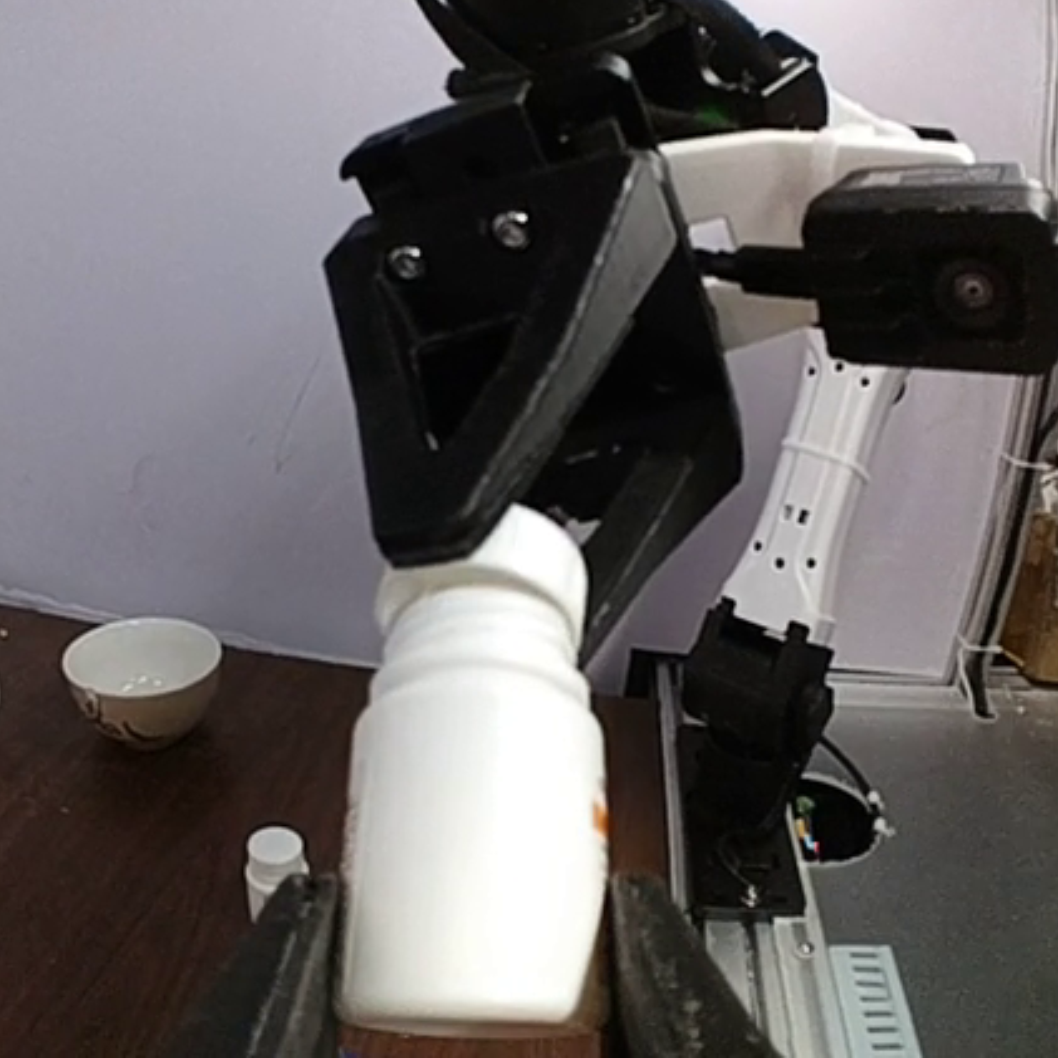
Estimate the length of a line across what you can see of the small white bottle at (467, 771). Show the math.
Actual size ≈ 3.0 cm
Opposite edges: (353, 767), (604, 776)
Size in pixels = sqrt((604 - 353)^2 + (776 - 767)^2) = 251 px
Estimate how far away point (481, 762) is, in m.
0.09
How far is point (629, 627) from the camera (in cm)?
72.9
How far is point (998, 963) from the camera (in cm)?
36.3
